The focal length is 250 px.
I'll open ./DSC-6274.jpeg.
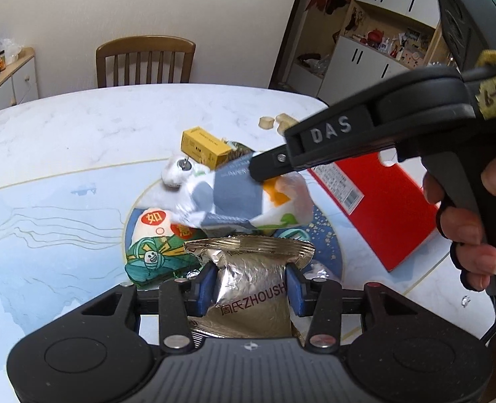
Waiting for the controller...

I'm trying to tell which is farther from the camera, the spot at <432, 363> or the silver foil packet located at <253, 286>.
the silver foil packet located at <253, 286>
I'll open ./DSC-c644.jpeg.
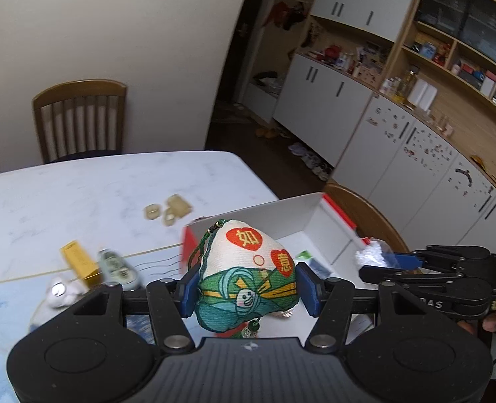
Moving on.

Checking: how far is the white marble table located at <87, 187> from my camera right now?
approximately 448 mm
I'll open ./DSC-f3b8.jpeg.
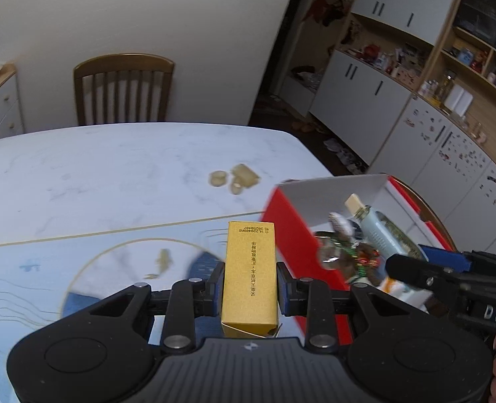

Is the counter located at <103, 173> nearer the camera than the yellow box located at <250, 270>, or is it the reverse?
the yellow box
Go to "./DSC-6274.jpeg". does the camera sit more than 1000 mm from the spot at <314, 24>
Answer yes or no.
yes
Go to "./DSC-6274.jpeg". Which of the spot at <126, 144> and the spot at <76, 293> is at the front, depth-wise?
the spot at <76, 293>
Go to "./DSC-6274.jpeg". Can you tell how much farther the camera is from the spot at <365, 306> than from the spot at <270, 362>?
approximately 31 mm
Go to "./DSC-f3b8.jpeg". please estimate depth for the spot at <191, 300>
approximately 86 mm
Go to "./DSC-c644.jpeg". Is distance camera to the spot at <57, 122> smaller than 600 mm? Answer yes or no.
no
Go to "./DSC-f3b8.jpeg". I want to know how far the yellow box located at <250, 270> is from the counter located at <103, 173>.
approximately 366 mm
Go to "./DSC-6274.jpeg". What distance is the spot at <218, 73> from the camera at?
approximately 1219 mm
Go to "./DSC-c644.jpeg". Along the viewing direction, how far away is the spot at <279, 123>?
approximately 2764 mm
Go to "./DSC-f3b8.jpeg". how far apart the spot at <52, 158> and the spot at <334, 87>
approximately 2508 mm
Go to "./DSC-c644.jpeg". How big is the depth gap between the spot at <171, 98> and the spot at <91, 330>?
approximately 1140 mm
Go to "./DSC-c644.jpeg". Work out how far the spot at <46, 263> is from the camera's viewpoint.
approximately 300 mm
